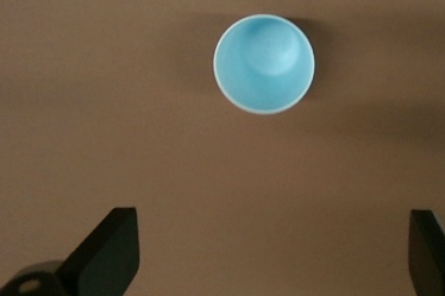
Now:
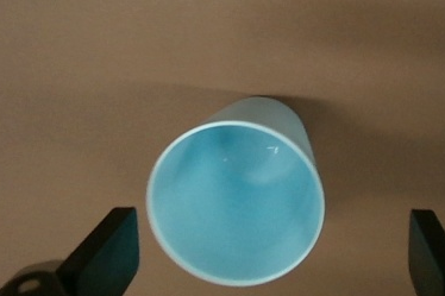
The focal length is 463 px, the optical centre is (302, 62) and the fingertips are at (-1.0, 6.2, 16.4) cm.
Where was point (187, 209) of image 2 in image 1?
[233, 80]
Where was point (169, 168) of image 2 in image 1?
[223, 52]
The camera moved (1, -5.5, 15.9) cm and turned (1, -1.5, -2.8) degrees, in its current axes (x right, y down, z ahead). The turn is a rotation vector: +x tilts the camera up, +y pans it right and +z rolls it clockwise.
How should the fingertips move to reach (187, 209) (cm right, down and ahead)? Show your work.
Same point in image 1: (233, 80)
Lens distortion: small
Without the rotation = (233, 80) rotated by (-1, 1.5, 2.8) degrees = (244, 85)
Shift in y = 85 - 209 = -124 px
Pixels from centre = 85 - 62 = 23 px
Depth = (focal length × move down - pixels from centre × move ahead) / shift = (463 × (-5.5) - 23 × 15.9) / (-124) = (-2546.5 - 365.7) / (-124) = -2912.2 / (-124) = 23.5 cm
Right of the camera ≈ -5.9 cm
Down from the camera ≈ 7.6 cm
From the fingertips = (right, down, depth) - fingertips = (-5.9, 7.6, 23.5) - (-1.0, 6.2, 16.4) = (-4.9, 1.4, 7.1) cm
Between the fingers? no
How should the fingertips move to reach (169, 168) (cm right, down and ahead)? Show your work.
Same point in image 1: (223, 52)
Lens distortion: small
Without the rotation = (223, 52) rotated by (-1, 1.5, 2.8) degrees = (236, 57)
Shift in y = 57 - 168 = -111 px
Pixels from centre = 57 - 62 = -5 px
Depth = (focal length × move down - pixels from centre × move ahead) / shift = (463 × (-5.5) - (-5) × 15.9) / (-111) = (-2546.5 - (-79.5)) / (-111) = -2467 / (-111) = 22.2 cm
Right of the camera = (x - centre x) × depth / focal length = (169 - 302) × 22.2 / 463 = -6.4 cm
Down from the camera = (y - centre y) × depth / focal length = (168 - 62) × 22.2 / 463 = 5.1 cm
From the fingertips = (right, down, depth) - fingertips = (-6.4, 5.1, 22.2) - (-1.0, 6.2, 16.4) = (-5.4, -1.1, 5.8) cm
Between the fingers? no
